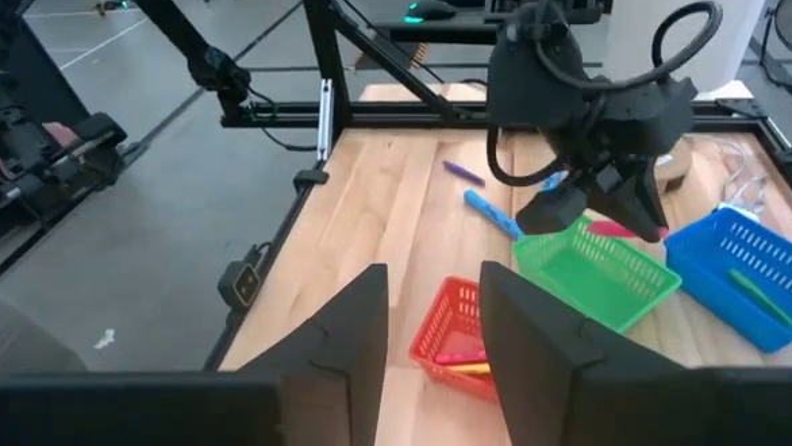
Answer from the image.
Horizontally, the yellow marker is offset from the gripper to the right.
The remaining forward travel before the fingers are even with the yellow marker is 27.9 cm.
